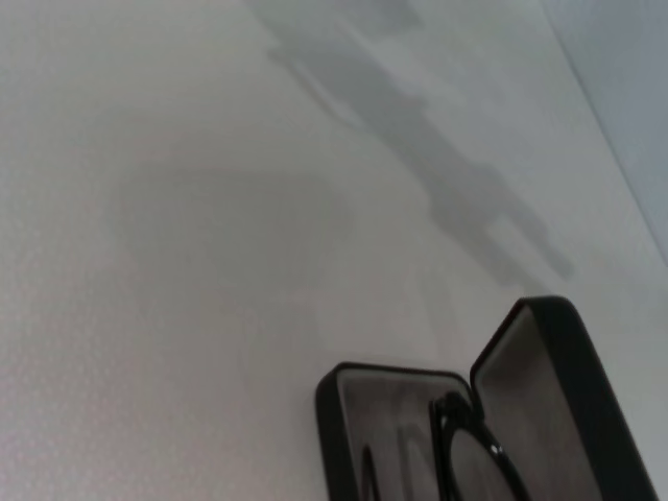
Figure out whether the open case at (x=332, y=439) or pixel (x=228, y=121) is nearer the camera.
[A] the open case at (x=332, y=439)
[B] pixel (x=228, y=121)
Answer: [A] the open case at (x=332, y=439)
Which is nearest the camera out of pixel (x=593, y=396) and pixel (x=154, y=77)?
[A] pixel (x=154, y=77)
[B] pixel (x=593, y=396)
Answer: [B] pixel (x=593, y=396)
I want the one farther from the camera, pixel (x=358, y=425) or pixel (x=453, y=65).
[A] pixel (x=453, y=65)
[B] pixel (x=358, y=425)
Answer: [A] pixel (x=453, y=65)
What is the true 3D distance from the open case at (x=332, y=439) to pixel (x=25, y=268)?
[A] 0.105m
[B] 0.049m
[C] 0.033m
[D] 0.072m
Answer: [A] 0.105m
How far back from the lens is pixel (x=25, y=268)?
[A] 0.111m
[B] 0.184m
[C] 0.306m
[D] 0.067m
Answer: [B] 0.184m
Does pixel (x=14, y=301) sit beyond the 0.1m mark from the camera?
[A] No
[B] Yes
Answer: [B] Yes
